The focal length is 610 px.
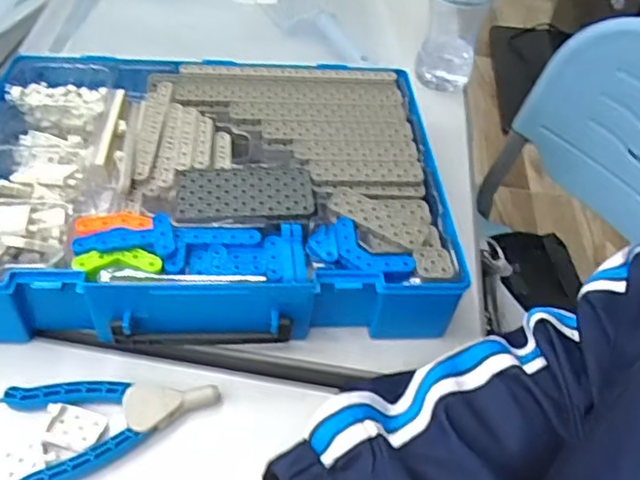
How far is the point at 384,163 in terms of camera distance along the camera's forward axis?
0.482 meters

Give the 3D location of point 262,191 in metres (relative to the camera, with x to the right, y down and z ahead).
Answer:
(-0.043, -0.037, 0.453)

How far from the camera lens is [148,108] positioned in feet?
1.704

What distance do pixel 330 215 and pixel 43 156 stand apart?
0.790 feet

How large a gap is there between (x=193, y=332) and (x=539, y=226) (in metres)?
1.246

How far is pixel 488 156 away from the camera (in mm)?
1541

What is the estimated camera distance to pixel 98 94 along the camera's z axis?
53.3cm

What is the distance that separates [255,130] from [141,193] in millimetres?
115

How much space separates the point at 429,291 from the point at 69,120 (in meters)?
0.339

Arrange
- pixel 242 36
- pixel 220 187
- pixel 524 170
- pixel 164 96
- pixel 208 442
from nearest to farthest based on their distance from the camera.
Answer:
pixel 208 442 < pixel 220 187 < pixel 164 96 < pixel 242 36 < pixel 524 170

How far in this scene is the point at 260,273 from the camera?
410 mm

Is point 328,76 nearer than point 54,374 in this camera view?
No

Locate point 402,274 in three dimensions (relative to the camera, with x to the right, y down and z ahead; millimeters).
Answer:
(55, 23, 413)

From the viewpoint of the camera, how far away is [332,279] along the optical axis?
406mm

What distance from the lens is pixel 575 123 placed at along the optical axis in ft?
2.522

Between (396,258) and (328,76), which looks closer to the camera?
(396,258)

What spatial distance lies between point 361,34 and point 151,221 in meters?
0.496

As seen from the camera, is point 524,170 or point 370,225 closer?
point 370,225

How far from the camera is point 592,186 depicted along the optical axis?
81.3 cm

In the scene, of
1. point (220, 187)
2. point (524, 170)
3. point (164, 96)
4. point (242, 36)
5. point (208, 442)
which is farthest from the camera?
point (524, 170)

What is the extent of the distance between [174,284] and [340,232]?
120 mm

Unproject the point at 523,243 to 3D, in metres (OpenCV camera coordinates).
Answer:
(0.266, 0.005, 0.802)

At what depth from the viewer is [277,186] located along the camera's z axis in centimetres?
45.7
